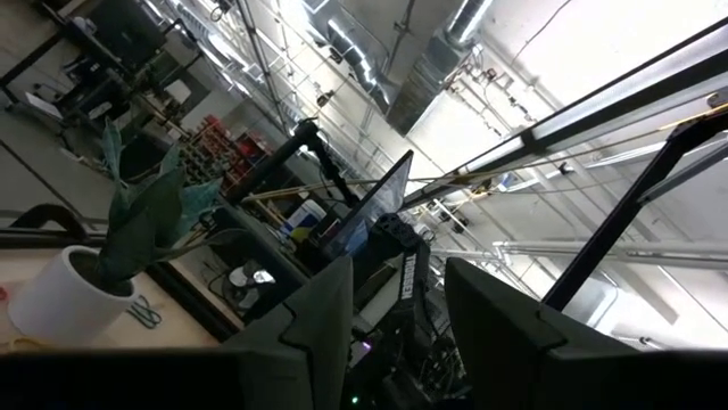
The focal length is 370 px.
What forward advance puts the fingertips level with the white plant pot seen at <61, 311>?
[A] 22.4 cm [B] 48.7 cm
A
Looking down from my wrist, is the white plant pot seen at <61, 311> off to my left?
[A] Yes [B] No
A
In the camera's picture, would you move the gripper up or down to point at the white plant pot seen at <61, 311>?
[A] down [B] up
A
